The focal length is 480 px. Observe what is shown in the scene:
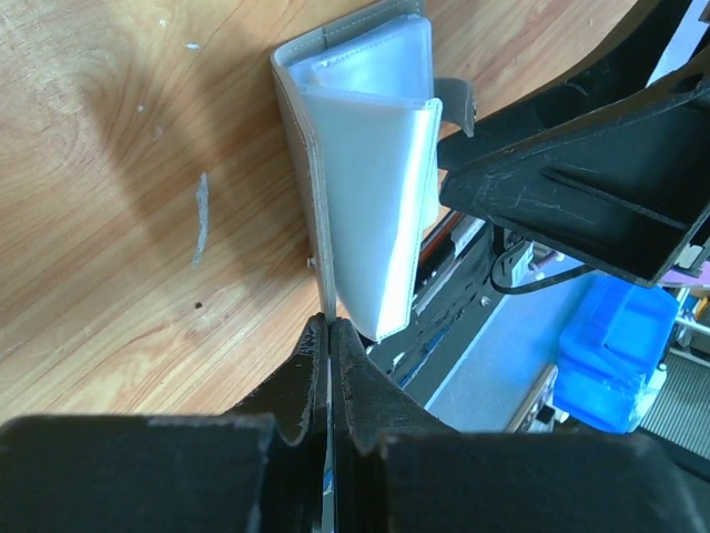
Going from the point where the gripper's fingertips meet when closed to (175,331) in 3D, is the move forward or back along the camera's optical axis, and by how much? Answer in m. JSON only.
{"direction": "forward", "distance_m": 0.025}

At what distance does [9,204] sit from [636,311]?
821 millimetres

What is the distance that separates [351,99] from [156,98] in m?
0.058

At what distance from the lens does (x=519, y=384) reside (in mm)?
620

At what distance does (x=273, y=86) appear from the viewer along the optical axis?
17.0 centimetres

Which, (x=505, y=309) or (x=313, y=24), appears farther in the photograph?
(x=505, y=309)

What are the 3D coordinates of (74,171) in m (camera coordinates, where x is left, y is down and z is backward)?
(0.077, -0.026, -0.129)

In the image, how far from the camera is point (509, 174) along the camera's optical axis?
0.173m

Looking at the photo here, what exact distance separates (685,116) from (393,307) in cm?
11.2

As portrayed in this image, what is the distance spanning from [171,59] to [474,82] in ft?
0.613

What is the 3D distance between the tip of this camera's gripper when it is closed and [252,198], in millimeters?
63

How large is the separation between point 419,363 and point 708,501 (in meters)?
4.507

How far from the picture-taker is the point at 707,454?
3796 millimetres

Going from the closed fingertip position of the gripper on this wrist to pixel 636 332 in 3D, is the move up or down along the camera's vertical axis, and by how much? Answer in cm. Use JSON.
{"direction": "down", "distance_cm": 8.6}

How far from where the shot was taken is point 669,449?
3809 millimetres

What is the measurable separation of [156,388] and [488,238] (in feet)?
0.881

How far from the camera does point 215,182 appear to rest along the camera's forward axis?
16.6cm

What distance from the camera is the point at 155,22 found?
5.20 inches

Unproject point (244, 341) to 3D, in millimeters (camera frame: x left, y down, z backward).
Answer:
(48, 32, -204)

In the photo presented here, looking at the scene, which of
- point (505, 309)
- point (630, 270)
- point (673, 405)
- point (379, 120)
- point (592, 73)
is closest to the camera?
point (379, 120)

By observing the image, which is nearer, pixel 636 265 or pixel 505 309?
pixel 636 265

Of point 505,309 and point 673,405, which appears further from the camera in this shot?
point 673,405

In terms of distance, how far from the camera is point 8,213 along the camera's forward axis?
120 mm

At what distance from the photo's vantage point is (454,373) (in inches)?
16.37

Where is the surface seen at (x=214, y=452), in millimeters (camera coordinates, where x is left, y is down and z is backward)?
(10, 13, -32)

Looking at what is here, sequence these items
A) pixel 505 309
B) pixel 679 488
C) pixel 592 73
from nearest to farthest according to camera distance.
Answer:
pixel 679 488
pixel 592 73
pixel 505 309

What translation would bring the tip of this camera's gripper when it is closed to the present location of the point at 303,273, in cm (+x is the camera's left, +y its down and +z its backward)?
(1.6, -1.6, -7.0)
